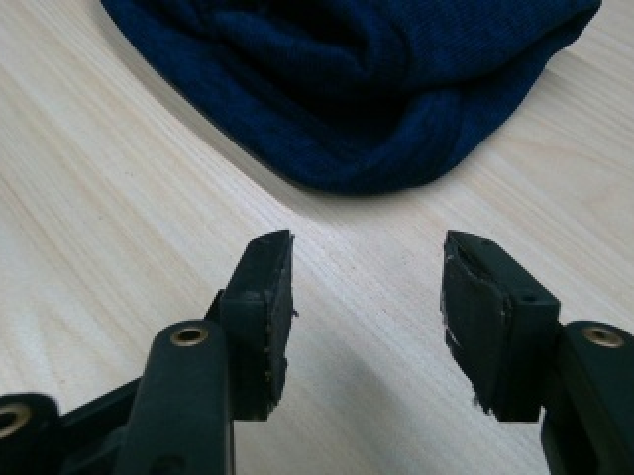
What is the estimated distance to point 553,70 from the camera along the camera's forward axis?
0.221 meters

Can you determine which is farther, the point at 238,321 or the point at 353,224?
the point at 353,224

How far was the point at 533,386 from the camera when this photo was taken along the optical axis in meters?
0.070

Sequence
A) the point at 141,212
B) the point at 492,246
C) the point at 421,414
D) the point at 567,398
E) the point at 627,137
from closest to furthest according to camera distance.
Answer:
the point at 567,398 → the point at 492,246 → the point at 421,414 → the point at 141,212 → the point at 627,137

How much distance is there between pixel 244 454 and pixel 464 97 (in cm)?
15.6

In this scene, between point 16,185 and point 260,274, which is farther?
point 16,185

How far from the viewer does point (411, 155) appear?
160 mm

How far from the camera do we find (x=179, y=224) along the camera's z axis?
0.157 meters

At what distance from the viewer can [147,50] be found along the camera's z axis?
0.614 ft

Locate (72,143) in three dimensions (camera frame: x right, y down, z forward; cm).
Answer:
(-9.8, -3.8, 17.4)

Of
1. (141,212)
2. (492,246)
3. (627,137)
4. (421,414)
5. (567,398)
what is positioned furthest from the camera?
(627,137)

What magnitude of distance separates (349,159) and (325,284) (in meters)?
0.049

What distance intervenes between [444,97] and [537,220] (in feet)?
0.201

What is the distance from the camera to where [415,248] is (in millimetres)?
158

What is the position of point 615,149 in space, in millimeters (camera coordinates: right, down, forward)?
(137, -41, 193)

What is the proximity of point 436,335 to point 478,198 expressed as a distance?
2.48 inches

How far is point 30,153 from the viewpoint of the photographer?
171mm

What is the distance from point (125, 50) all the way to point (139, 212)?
0.316 ft

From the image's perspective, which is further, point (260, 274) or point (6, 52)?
point (6, 52)

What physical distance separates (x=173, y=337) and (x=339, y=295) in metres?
0.085

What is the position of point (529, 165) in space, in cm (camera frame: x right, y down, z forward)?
(9.3, -3.2, 18.4)

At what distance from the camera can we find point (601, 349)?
0.061 meters

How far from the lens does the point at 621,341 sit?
6.3 centimetres
